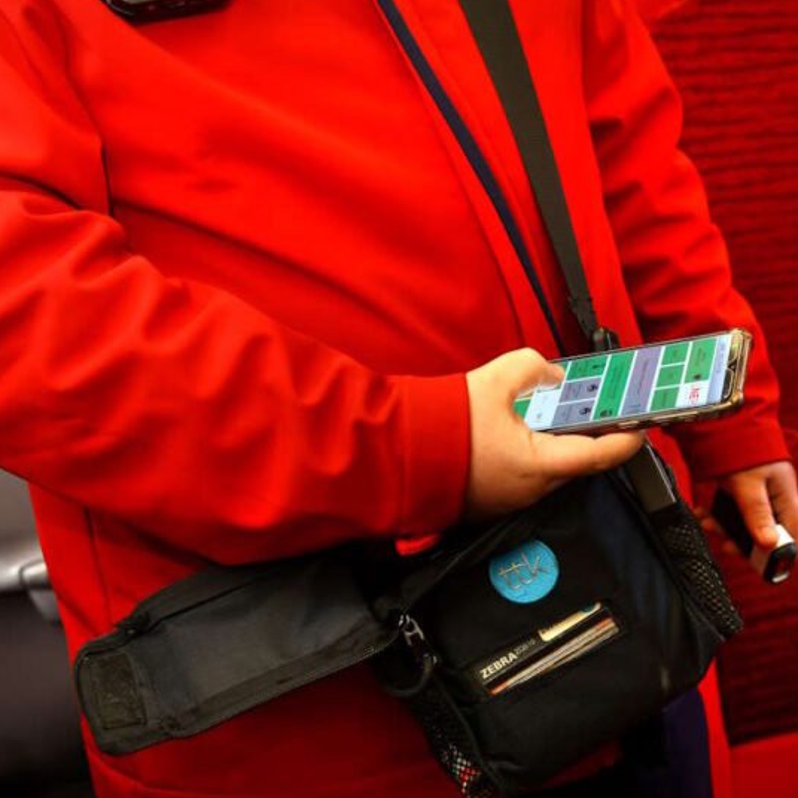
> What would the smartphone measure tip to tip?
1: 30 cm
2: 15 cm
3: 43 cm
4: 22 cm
2
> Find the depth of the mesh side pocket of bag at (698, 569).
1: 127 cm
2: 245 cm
1
